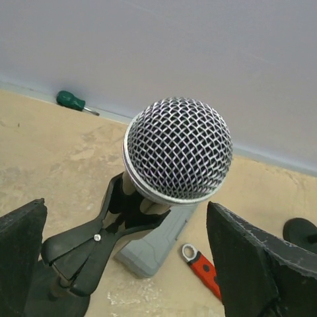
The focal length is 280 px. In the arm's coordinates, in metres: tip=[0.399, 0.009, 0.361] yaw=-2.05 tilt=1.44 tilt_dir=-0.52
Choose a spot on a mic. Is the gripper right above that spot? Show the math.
Mic: pixel (179, 149)
Going straight down, the gripper lands at: (126, 207)
Error right in the picture ~ 0.010 m
Error up in the picture ~ 0.010 m
Picture right, in the arm's axes = (cos(yaw), sin(yaw)) = (cos(-2.05), sin(-2.05)) = (-0.461, -0.887)
Picture up, in the arm's axes = (-sin(yaw), cos(yaw)) = (0.887, -0.461)
Move = error right * picture right + error up * picture up = 0.010 * (-0.461, -0.887) + 0.010 * (0.887, -0.461) = (0.004, -0.013) m
New position = tip + move = (0.399, 0.009) + (0.004, -0.013) = (0.403, -0.004) m
Distance to move = sqrt(0.004**2 + (-0.013)**2) = 0.014 m
Lined up (within 0.02 m)? 0.014 < 0.02, so yes
